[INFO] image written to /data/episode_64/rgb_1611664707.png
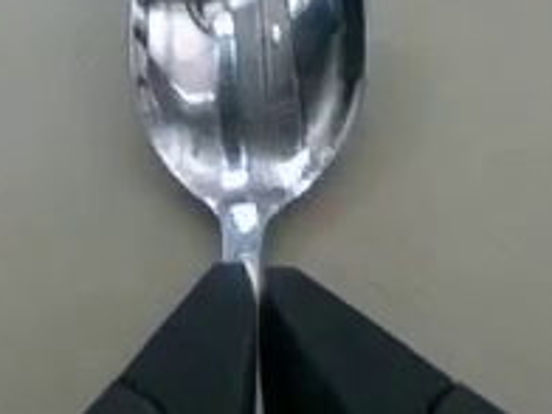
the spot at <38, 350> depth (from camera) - 12.4 cm
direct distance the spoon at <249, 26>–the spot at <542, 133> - 4.5 cm
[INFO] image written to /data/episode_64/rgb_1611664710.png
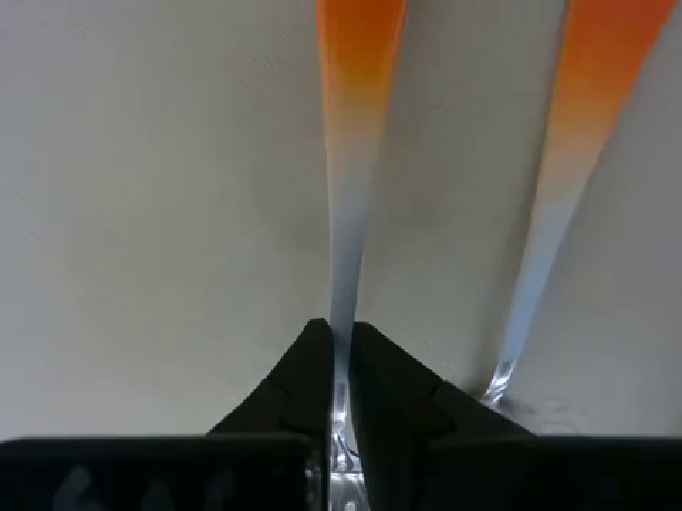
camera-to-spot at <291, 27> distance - 8.8 cm
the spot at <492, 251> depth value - 11.3 cm
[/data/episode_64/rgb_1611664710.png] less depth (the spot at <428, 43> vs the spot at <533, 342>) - the spot at <428, 43>
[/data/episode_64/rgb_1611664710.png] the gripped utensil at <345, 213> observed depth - 10.9 cm
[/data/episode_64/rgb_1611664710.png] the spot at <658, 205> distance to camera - 10.6 cm
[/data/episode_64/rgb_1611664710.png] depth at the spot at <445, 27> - 8.8 cm
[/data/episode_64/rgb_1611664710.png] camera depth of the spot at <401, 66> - 9.1 cm
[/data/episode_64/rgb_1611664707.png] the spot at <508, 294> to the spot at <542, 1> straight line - 4.9 cm
